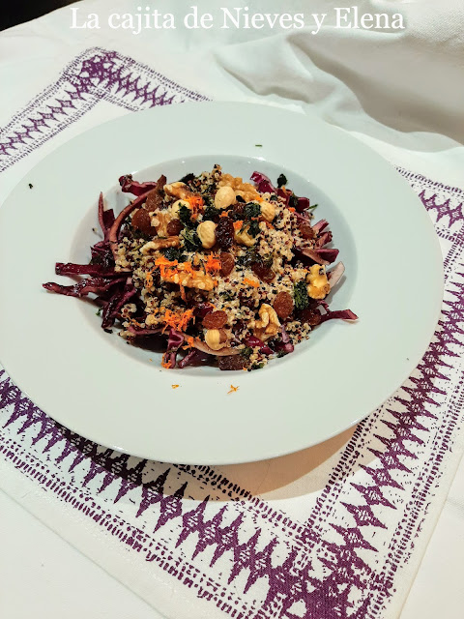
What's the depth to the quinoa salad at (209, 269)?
44.4 cm

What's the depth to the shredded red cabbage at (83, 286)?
44.5 cm

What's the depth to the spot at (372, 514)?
40.3 cm

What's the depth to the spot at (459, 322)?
48.0 cm

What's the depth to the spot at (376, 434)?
43.2 cm

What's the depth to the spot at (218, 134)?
53.1 cm

